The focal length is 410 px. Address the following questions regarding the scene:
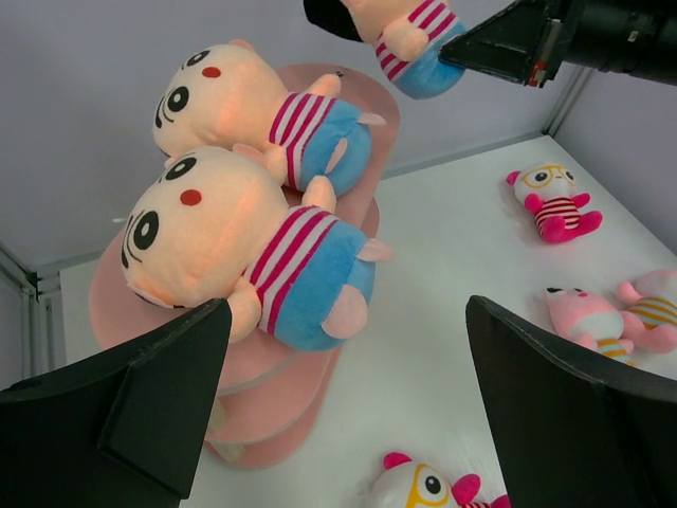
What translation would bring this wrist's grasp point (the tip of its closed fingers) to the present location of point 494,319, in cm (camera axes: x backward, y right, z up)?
(2.9, 4.3, 0.0)

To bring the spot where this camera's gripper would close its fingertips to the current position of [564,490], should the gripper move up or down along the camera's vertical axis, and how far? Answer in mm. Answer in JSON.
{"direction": "down", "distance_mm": 28}

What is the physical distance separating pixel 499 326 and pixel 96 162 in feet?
2.208

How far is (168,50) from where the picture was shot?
1.767 feet

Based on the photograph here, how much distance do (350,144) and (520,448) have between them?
0.269 m

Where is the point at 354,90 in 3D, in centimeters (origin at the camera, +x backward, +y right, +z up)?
(-46.0, 1.2, 18.3)

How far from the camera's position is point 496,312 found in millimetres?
121

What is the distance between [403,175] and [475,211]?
0.172 m

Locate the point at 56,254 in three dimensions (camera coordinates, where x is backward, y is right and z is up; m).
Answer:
(-0.717, -0.504, 0.000)

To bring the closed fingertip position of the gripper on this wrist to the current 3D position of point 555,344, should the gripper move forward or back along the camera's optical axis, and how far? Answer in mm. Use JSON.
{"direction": "back", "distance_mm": 53}

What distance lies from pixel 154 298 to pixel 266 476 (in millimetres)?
411

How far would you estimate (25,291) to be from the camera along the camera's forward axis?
70.1 centimetres

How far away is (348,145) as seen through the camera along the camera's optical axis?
32.9cm

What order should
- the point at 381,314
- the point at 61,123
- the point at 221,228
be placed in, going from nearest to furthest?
the point at 221,228
the point at 61,123
the point at 381,314

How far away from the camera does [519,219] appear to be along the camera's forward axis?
853 millimetres

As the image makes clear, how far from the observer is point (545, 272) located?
30.63 inches

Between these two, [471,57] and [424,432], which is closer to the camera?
[471,57]

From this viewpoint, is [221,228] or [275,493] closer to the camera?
[221,228]

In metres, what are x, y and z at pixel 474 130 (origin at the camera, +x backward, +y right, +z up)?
(-0.935, 0.296, 0.281)

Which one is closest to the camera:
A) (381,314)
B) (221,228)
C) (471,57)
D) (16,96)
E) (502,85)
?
(221,228)

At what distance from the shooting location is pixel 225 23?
54.3 centimetres

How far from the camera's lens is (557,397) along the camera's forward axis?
0.271 ft

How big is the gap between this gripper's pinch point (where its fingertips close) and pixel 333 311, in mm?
93

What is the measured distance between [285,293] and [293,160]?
0.130 meters

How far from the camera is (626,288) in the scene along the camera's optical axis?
2.379ft

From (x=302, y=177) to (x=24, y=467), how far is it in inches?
11.33

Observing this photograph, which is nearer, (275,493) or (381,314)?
(275,493)
